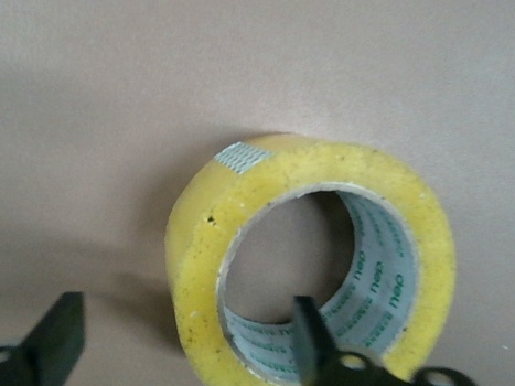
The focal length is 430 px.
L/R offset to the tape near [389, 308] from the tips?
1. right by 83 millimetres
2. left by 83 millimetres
1
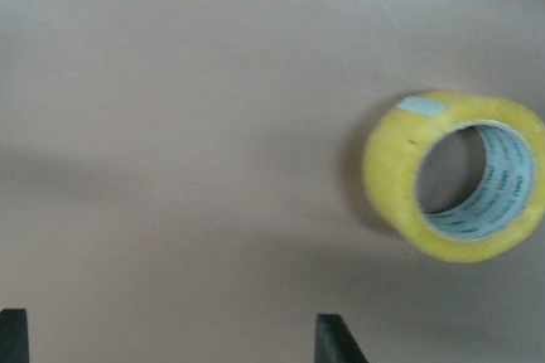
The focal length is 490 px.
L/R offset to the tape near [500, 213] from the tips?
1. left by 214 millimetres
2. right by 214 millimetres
2
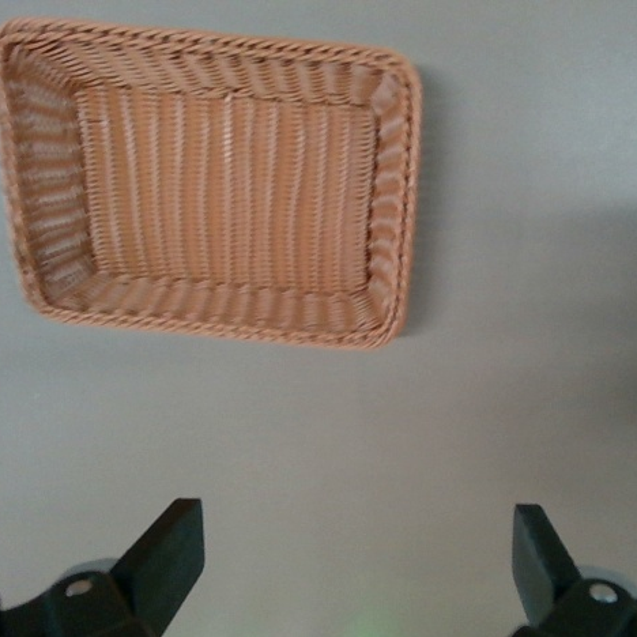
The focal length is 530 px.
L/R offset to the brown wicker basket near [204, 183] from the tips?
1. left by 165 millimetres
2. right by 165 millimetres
1
